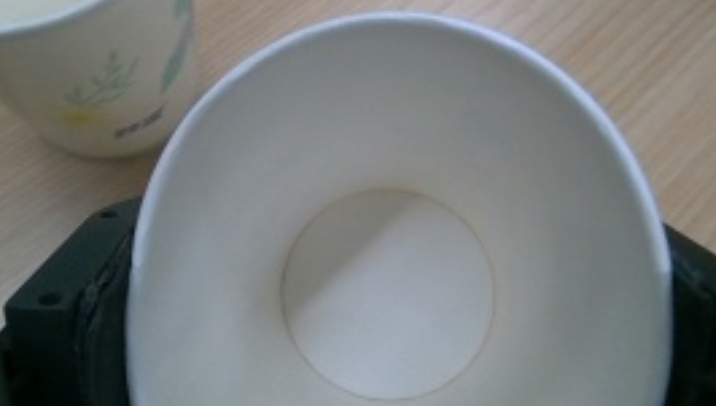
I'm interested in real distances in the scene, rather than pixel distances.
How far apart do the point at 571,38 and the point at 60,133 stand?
0.161 metres

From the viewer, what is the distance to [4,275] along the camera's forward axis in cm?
15.4

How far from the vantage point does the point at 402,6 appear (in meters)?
0.198

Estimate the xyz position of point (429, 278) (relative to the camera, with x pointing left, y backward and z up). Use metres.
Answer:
(-0.016, -0.135, -0.017)

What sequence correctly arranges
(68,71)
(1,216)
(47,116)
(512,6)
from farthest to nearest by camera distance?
(512,6), (1,216), (47,116), (68,71)

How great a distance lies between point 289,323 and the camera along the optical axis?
137mm

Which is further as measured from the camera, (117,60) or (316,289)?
(316,289)

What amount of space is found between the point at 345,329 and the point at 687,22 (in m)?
0.163

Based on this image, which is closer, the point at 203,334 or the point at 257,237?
the point at 203,334

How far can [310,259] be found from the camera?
14.1 centimetres

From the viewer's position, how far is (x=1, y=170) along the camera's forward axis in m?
0.164

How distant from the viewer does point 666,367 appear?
0.247ft

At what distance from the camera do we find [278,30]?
0.622 ft

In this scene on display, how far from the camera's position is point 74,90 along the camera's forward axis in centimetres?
11.9

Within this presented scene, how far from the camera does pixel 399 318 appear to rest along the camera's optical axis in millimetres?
134

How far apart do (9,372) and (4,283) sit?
10.6cm

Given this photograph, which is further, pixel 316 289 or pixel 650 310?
pixel 316 289

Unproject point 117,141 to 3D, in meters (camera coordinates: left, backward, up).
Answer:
(0.066, -0.154, 0.017)

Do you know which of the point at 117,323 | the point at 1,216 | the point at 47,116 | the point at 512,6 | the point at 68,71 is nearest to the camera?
the point at 117,323

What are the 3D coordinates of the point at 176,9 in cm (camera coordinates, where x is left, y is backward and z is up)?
(3.9, -12.4, 4.2)

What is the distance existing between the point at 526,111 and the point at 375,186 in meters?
0.055

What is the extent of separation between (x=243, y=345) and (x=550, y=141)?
63 mm

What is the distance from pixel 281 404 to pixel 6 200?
11.3 cm
